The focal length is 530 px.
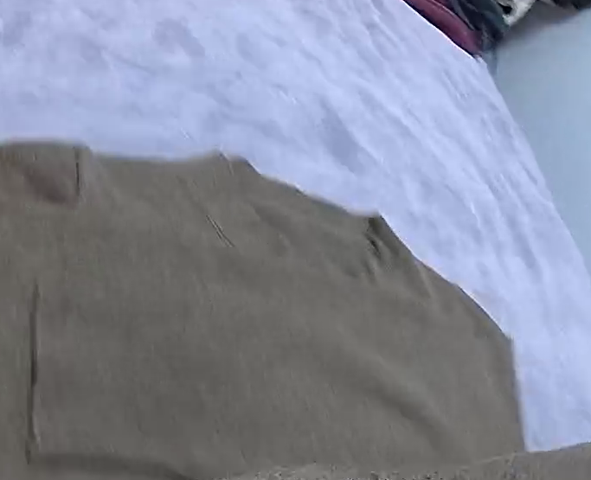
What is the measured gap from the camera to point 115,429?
21.7 cm

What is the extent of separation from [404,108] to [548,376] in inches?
13.08

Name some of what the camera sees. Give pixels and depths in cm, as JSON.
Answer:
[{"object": "beige knit sweater", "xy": [177, 336], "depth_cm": 26.6}]

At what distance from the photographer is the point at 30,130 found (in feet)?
0.903

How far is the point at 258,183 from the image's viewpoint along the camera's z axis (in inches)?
14.44

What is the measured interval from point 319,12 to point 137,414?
51.2 cm

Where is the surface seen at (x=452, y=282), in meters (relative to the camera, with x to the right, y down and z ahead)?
(0.140, 0.035, 0.466)

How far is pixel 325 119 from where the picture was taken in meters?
0.459

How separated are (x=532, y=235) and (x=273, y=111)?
0.399m

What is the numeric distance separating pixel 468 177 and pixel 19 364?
535mm

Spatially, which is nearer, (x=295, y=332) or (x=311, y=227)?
(x=295, y=332)

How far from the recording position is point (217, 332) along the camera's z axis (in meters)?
0.282

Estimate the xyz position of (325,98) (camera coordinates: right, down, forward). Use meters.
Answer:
(0.026, -0.131, 0.479)

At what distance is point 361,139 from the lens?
0.479 meters

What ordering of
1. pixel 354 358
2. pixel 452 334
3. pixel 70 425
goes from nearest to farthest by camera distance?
1. pixel 70 425
2. pixel 354 358
3. pixel 452 334

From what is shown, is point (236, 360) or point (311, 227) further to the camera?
point (311, 227)

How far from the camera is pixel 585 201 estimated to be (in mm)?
1518

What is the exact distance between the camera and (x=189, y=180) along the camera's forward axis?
0.331 m
